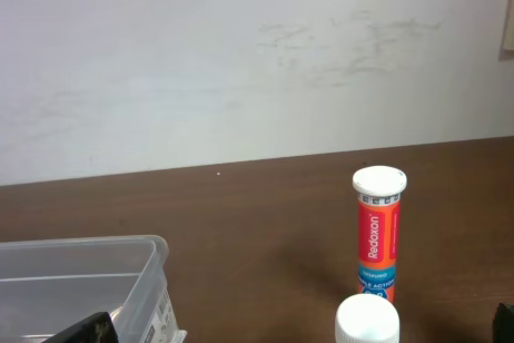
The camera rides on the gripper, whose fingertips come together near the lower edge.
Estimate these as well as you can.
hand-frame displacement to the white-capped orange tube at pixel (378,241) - 59 mm to the right, 56 mm down and 139 mm forward
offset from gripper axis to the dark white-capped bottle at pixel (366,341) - 34 mm to the right and 51 mm down
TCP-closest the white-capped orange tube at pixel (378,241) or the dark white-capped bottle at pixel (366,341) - the dark white-capped bottle
